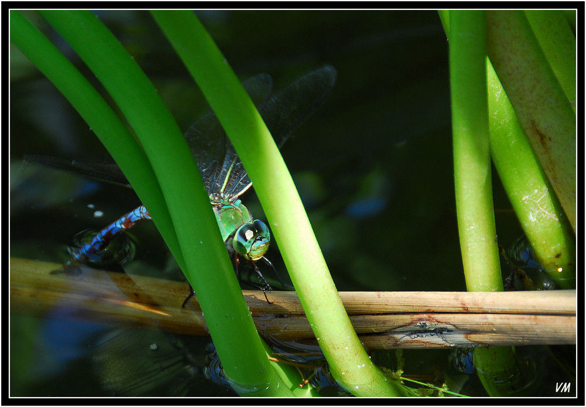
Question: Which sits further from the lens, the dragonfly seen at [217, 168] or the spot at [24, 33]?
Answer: The dragonfly seen at [217, 168], by depth.

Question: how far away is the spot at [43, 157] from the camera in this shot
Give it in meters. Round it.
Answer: About 0.10 meters from the camera.

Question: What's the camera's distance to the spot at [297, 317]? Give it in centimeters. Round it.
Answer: About 7 centimeters.

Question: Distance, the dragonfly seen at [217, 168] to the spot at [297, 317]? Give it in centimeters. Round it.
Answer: Close to 5 centimeters.

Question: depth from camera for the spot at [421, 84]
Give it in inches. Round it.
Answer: It's 5 inches away.

